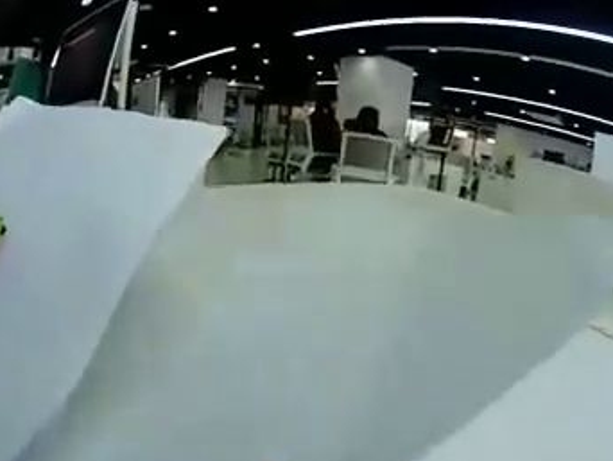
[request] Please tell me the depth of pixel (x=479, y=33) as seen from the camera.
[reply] 161.1 inches.
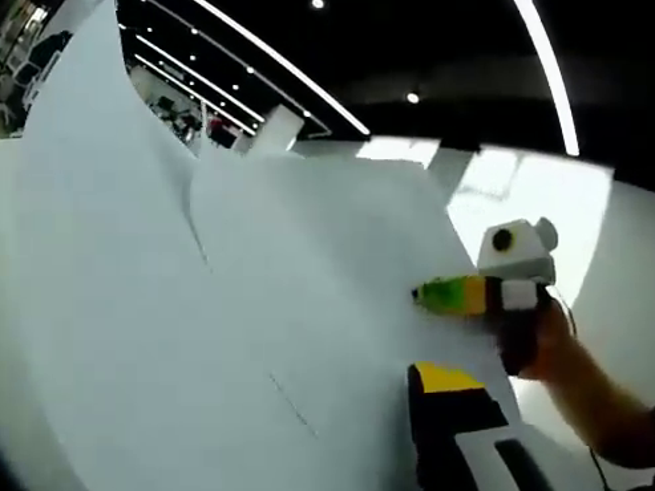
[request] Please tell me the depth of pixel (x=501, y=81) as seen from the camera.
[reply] 76.5 inches.
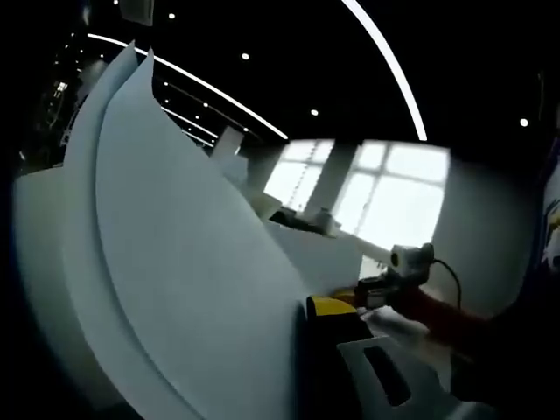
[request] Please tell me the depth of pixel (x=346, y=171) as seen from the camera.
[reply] 126.2 inches.
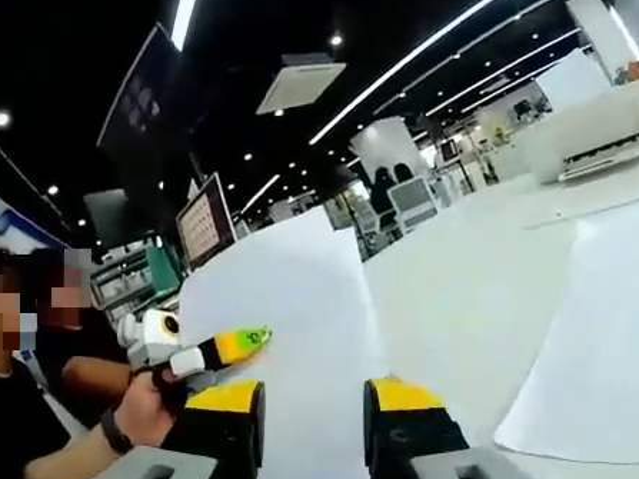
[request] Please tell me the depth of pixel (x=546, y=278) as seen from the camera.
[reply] 9.5 inches.
